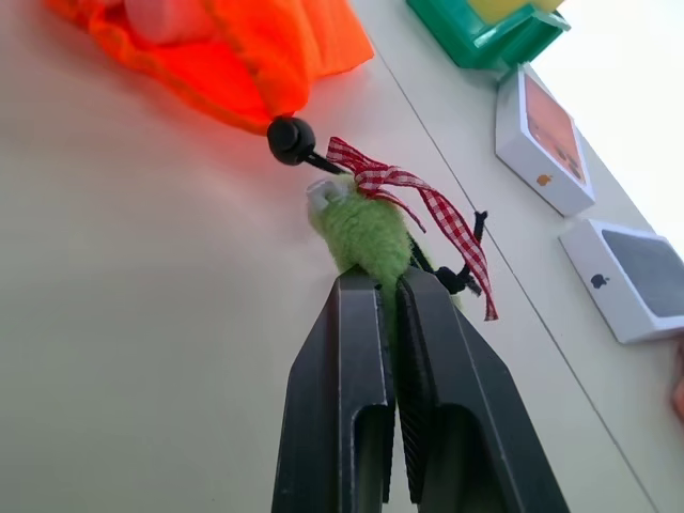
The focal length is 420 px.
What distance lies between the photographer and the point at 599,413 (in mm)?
240

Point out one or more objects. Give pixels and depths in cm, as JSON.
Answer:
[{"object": "green charm", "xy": [362, 229], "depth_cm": 9.7}]

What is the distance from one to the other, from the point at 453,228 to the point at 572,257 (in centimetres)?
26.9

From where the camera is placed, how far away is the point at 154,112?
6.57 inches

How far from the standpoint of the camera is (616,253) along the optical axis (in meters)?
0.32

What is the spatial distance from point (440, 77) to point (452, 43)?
5.8cm

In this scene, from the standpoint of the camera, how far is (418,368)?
0.07m

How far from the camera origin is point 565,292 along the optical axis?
0.30m

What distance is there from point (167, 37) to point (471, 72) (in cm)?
35.9

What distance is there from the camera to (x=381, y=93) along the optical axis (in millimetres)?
299

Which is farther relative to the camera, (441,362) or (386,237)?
(386,237)

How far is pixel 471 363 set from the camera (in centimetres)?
6.5

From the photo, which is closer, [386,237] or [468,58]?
[386,237]

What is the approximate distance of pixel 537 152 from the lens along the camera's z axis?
0.34 meters

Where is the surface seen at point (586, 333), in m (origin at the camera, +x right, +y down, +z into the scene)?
(0.170, 0.053, 0.286)

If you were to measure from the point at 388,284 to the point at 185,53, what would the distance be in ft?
0.47

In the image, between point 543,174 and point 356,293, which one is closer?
point 356,293

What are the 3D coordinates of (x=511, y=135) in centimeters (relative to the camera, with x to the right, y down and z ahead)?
(14.3, -10.0, 34.5)
